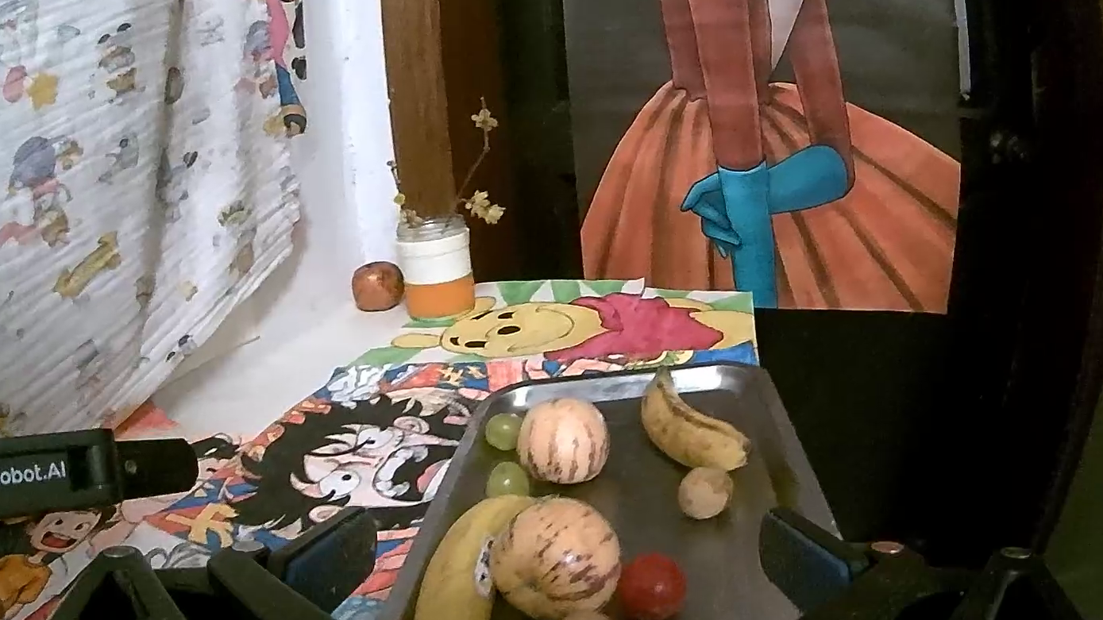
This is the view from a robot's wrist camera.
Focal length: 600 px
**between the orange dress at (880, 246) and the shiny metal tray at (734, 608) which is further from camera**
the orange dress

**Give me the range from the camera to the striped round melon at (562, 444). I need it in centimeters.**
32.2 cm

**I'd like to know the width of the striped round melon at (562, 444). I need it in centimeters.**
5.1 cm

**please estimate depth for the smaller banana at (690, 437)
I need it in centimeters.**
33.0 cm

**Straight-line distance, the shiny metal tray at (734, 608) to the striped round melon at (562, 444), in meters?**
0.129 m

